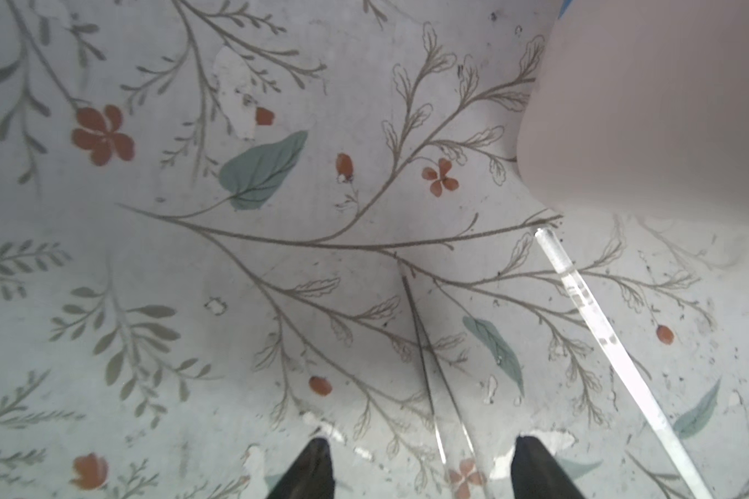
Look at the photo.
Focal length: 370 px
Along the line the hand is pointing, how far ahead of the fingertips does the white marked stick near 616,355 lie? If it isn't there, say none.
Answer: 0.045 meters.
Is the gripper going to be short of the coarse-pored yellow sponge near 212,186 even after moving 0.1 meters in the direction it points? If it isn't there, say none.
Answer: none
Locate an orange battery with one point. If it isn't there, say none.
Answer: none
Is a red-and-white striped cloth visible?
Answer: No.
